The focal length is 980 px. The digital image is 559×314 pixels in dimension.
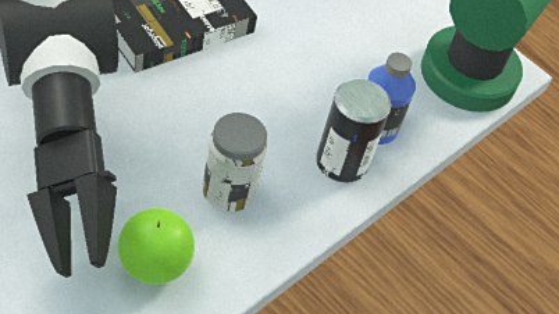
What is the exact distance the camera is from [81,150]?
0.99m

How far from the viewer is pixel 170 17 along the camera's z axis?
127.8 cm

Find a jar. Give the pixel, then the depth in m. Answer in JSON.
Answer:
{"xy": [234, 161], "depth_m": 1.067}

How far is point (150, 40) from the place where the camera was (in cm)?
124.7

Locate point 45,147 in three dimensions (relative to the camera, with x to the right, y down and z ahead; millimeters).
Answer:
(-238, -9, 1005)

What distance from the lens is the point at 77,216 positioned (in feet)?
3.63

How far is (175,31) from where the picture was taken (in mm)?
1265

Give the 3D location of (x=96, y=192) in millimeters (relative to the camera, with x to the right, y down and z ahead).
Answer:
(-178, 35, 957)

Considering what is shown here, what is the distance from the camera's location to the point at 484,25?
1.20 meters

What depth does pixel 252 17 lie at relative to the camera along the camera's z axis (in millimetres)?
1303

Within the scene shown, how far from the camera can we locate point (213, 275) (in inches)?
42.74
